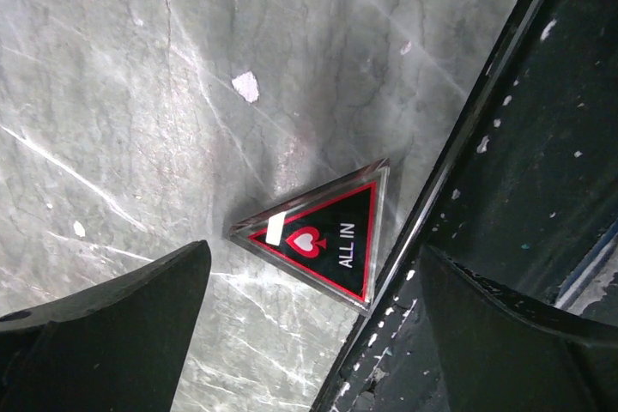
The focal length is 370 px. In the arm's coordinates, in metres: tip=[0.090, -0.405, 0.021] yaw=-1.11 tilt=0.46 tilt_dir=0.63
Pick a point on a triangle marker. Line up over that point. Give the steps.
Triangle marker: at (314, 235)
Where the gripper would land: (312, 251)
Error right in the picture ≈ 0.000 m
Error up in the picture ≈ 0.008 m
Picture right, in the arm's axes = (cos(yaw), sin(yaw)) = (cos(-1.11), sin(-1.11)) = (0.445, -0.896)
Picture up, in the arm's axes = (-sin(yaw), cos(yaw)) = (0.896, 0.445)
Move = error right × picture right + error up × picture up = 0.000 × (0.445, -0.896) + 0.008 × (0.896, 0.445) = (0.007, 0.004) m
Goal = tip + move = (0.090, -0.405) + (0.007, 0.004) = (0.097, -0.401) m
Length of the move = √(0.007² + 0.004²) = 0.008 m
Already lined up (within 0.02 m)? 0.008 < 0.02, so yes
